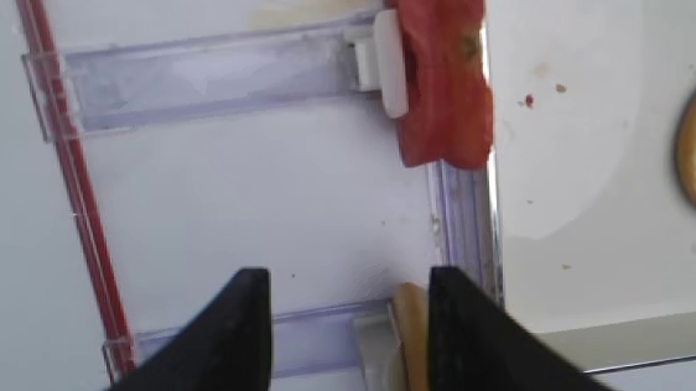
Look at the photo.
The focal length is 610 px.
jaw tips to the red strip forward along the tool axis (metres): 0.15
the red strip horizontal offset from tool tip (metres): 0.12 left
